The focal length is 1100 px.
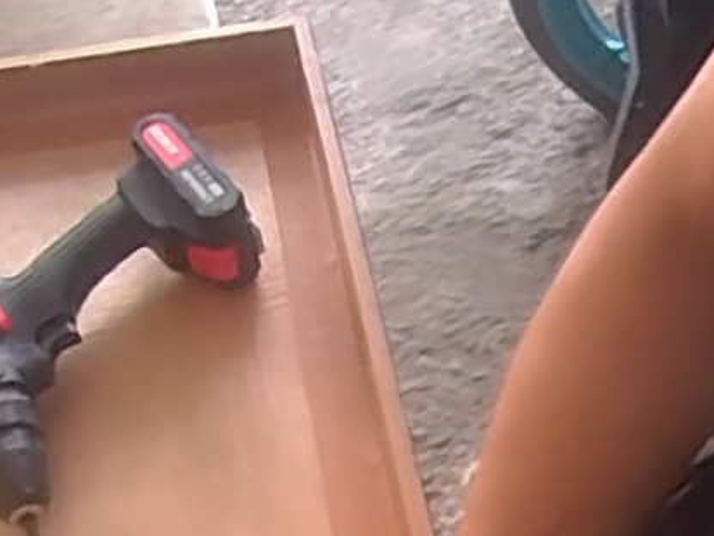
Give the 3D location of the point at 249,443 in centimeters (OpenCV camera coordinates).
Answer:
(-6.2, 10.1, 62.8)

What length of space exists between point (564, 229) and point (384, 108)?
1.263 feet

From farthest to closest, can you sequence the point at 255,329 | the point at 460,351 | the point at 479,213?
the point at 479,213 → the point at 460,351 → the point at 255,329

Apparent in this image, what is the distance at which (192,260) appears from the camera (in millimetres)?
657

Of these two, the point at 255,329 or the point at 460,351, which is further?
the point at 460,351

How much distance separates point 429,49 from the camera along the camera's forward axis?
2.045 meters

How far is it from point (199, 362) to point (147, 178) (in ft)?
0.385

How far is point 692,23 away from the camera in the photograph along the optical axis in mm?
1180

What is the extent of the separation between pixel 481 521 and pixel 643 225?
0.122 meters

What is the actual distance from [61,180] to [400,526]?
1.148ft

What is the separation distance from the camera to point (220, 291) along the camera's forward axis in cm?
69.3

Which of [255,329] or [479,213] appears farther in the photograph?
[479,213]

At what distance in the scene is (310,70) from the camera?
764 millimetres

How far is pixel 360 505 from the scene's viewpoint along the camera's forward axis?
2.010ft

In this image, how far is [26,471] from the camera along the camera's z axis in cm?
57.9

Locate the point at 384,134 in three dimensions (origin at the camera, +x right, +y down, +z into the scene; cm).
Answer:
(4.4, -22.5, 189.1)

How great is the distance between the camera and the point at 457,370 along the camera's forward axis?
1.581 meters

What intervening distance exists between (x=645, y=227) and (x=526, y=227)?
4.636 ft

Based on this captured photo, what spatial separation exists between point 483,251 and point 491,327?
0.161m

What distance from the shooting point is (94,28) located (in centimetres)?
87.8

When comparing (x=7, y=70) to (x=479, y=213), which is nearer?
(x=7, y=70)

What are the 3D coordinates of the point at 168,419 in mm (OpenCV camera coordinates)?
(-111, 89, 637)

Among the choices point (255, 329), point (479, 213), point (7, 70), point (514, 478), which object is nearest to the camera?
point (514, 478)
